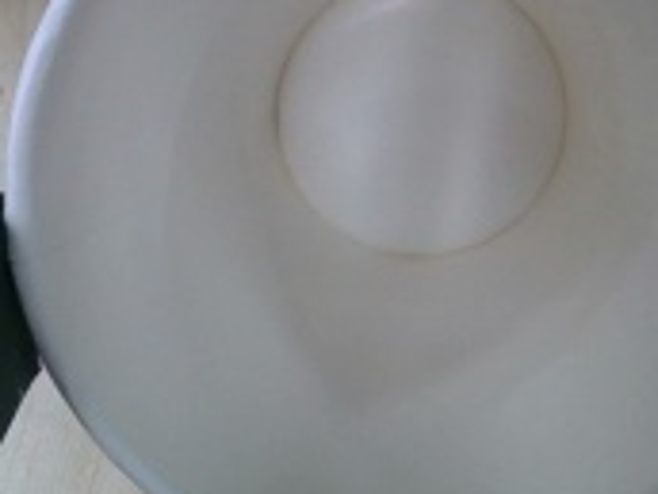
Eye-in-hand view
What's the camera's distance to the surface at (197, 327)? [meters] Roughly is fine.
Roughly 0.10 meters.
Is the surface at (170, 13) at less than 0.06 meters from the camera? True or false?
False
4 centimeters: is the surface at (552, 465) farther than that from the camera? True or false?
True
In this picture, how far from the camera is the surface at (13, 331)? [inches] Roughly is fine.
Close to 3 inches.
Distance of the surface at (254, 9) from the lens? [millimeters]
Close to 105 millimeters.
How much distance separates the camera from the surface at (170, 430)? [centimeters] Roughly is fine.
I'd estimate 9 centimeters.
